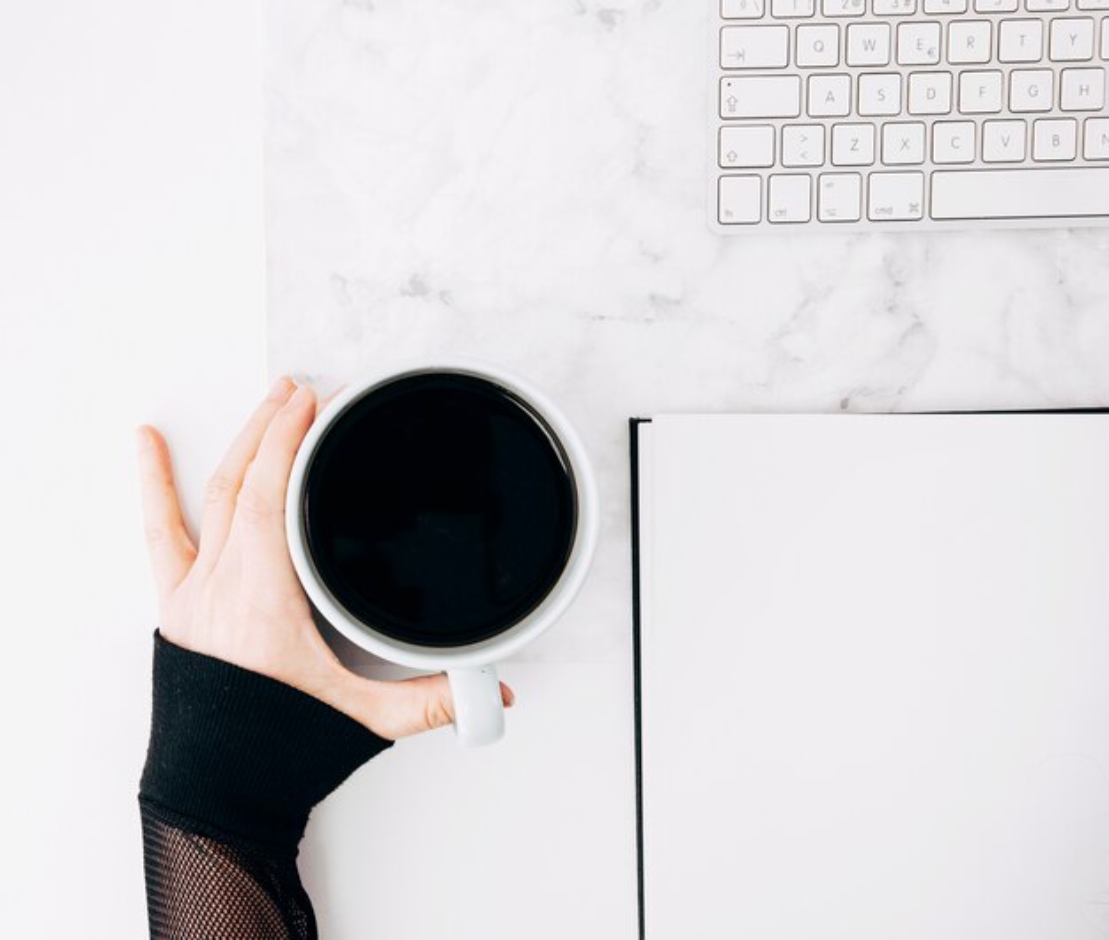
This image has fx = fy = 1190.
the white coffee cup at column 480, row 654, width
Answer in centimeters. 9.8 centimeters
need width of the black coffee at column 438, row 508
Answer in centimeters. 9.4 centimeters
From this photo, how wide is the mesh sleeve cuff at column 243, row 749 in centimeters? 7.3 centimeters
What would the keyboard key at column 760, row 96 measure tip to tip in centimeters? 3.0 centimeters
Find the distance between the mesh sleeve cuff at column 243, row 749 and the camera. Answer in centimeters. 43.8 centimeters
